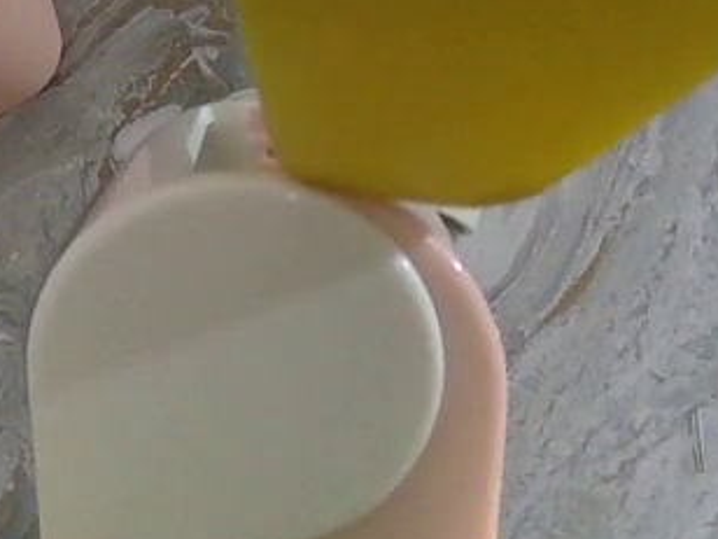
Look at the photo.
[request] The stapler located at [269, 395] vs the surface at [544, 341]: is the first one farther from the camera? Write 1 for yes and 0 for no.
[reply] 0
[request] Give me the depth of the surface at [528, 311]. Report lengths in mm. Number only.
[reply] 209
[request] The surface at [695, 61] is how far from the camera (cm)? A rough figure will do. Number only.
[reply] 4
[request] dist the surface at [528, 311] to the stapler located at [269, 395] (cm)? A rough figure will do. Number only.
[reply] 16
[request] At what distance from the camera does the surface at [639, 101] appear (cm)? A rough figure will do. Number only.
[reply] 4
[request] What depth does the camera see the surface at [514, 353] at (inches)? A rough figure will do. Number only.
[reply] 8
